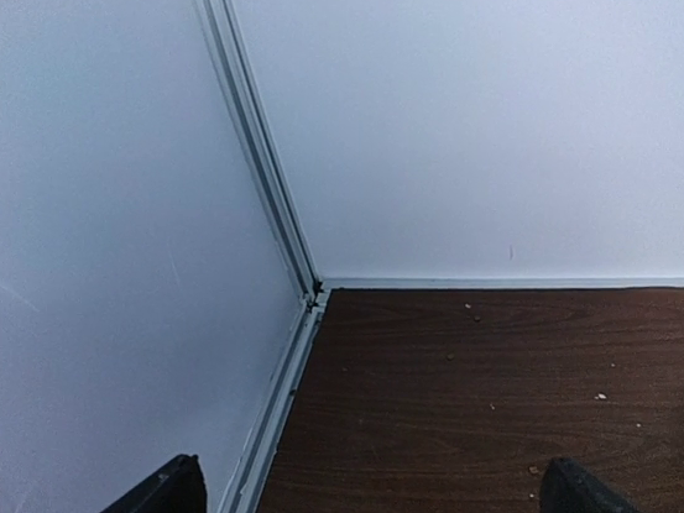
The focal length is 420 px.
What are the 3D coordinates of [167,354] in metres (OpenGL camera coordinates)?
(-0.170, -0.093, -0.374)

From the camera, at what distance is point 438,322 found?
0.530m

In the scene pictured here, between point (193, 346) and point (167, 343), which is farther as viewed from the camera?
point (193, 346)

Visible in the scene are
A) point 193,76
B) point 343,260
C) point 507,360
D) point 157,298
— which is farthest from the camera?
point 343,260

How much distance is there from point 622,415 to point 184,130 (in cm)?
55.6

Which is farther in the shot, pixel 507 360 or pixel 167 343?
pixel 507 360

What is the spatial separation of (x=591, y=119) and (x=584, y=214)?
13.1 centimetres

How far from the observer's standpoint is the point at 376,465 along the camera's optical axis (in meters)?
0.393

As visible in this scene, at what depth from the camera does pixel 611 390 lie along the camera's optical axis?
38.2cm

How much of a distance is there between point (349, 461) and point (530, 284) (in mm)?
342

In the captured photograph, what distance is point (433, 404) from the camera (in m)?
0.436

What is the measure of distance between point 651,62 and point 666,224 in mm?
225

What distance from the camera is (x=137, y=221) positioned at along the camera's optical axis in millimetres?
343

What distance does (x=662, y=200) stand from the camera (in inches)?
16.74

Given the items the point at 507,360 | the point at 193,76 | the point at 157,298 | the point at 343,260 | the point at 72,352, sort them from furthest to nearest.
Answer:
the point at 343,260 > the point at 507,360 > the point at 193,76 > the point at 157,298 > the point at 72,352

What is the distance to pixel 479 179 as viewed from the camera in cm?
49.4

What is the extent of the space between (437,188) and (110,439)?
0.458 m

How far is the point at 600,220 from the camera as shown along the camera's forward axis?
47.4 cm

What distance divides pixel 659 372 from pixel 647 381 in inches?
0.91

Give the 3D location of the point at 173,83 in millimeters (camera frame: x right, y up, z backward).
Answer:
(-172, 176, -377)

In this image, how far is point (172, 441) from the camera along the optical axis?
0.366 m

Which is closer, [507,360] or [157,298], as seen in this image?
[157,298]

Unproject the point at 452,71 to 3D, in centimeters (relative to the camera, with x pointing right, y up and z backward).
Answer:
(12.0, 20.8, -42.2)
